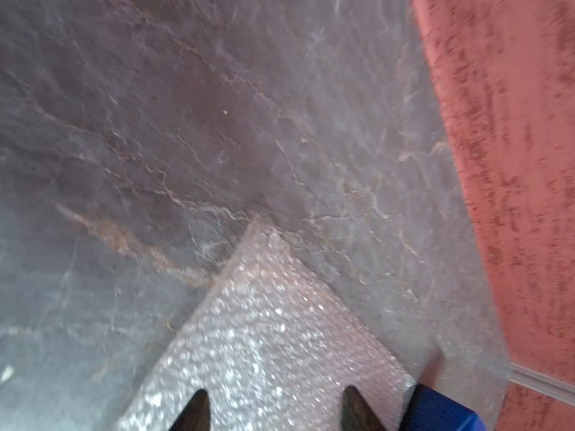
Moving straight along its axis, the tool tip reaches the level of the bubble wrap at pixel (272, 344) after 8 cm.
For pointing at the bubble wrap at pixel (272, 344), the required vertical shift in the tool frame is down.
